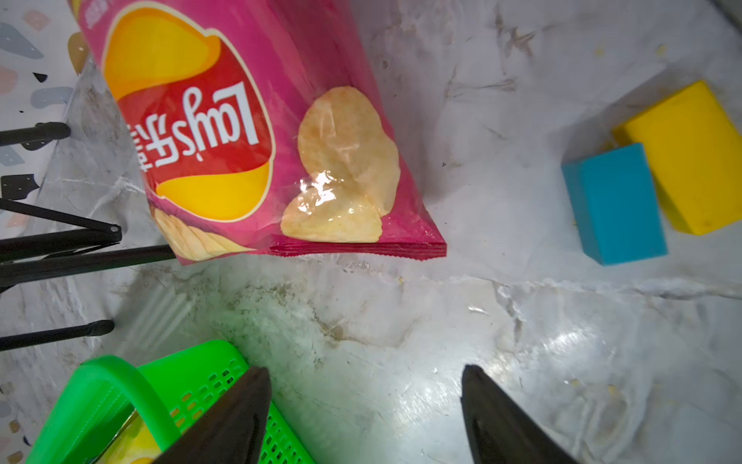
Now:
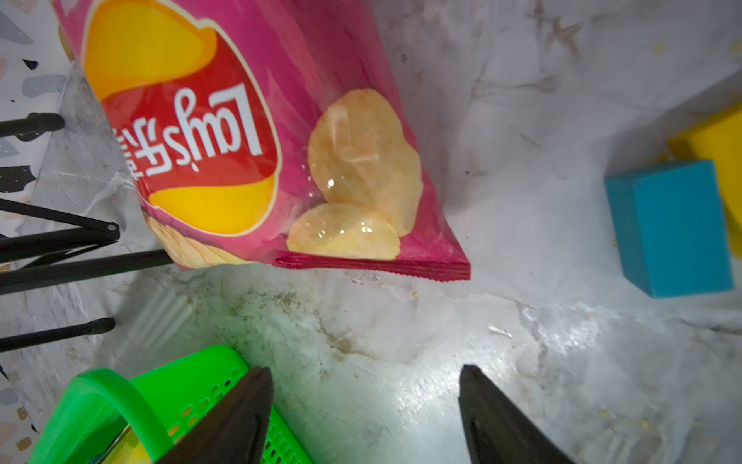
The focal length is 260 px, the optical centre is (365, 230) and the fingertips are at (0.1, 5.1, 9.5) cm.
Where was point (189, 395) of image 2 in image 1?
[189, 383]
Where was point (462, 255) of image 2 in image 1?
[438, 235]
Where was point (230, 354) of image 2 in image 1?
[228, 347]
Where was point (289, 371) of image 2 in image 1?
[284, 362]
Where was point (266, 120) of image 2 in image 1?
[262, 113]
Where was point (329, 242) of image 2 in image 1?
[319, 224]
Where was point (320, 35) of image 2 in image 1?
[308, 41]
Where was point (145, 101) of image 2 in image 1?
[157, 99]
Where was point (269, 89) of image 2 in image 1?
[264, 86]
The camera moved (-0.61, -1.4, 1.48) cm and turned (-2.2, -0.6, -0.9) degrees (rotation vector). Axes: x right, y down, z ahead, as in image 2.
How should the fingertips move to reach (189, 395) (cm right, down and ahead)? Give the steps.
Same point in image 1: (189, 383)
Lens distortion: small
Corrected for the turn = (189, 383) rotated by (2.2, 0.6, 0.9) degrees = (194, 366)
Disparity in y = 366 − 395 = -29 px
Pixels from centre = 366 − 230 = 136 px
Depth = (focal length × move down − pixels from centre × move ahead) ÷ disparity = (260 × (-1.4) − 136 × 1.48) ÷ (-29) = (-364 − 201.28) ÷ (-29) = -565.28 ÷ (-29) = 19.5 cm
Right of the camera ≈ -13.2 cm
Down from the camera ≈ 11.5 cm
From the fingertips = (right, down, depth) − fingertips = (-13.2, 11.5, 19.5) − (0.1, 5.1, 9.5) = (-13.3, 6.4, 10.0) cm
Between the fingers? no
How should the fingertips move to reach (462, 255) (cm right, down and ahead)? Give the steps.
Same point in image 1: (438, 235)
Lens distortion: small
Corrected for the turn = (438, 235) rotated by (2.2, 0.6, 0.9) degrees = (441, 226)
Disparity in y = 226 − 255 = -29 px
Pixels from centre = 226 − 230 = -4 px
Depth = (focal length × move down − pixels from centre × move ahead) ÷ disparity = (260 × (-1.4) − (-4) × 1.48) ÷ (-29) = (-364 − (-5.92)) ÷ (-29) = -358.08 ÷ (-29) = 12.3 cm
Right of the camera = (x − centre x) × depth ÷ focal length = (462 − 365) × 12.3 ÷ 260 = 4.6 cm
Down from the camera = (y − centre y) × depth ÷ focal length = (255 − 230) × 12.3 ÷ 260 = 1.2 cm
From the fingertips = (right, down, depth) − fingertips = (4.6, 1.2, 12.3) − (0.1, 5.1, 9.5) = (4.5, -3.9, 2.8) cm
Between the fingers? no
